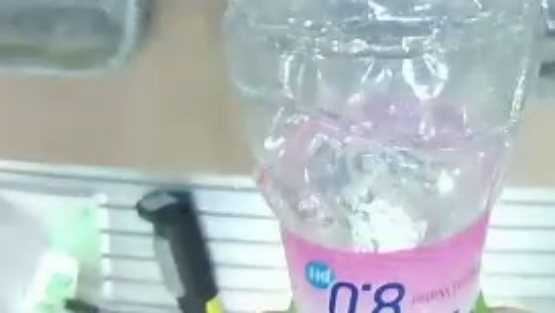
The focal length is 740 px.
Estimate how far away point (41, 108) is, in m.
0.543
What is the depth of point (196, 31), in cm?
53.1
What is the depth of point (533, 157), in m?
0.578
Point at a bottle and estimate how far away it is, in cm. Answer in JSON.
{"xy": [385, 13], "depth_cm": 9.0}
